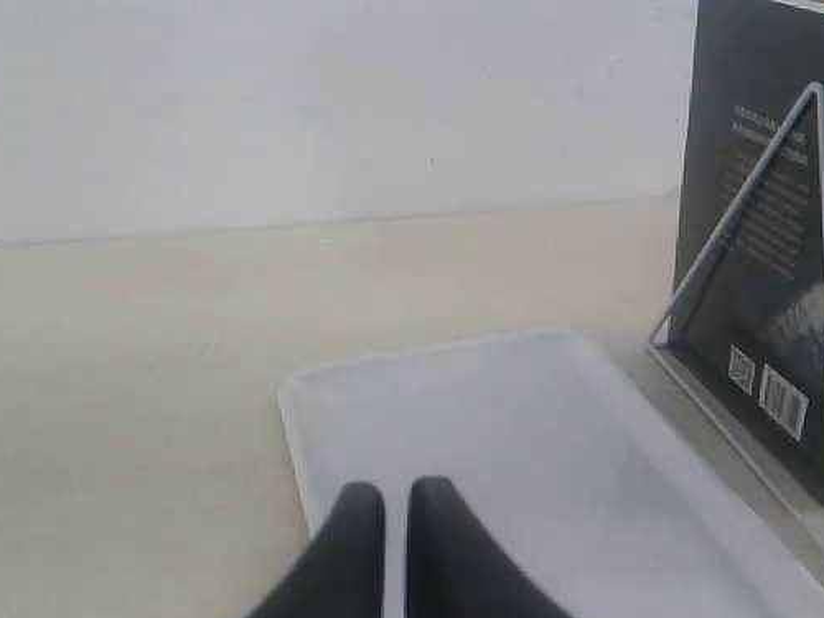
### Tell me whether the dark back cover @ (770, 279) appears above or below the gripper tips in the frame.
above

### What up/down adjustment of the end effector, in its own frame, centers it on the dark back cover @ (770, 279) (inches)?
down 1.0 in

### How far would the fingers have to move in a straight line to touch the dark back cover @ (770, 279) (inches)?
12.5 in

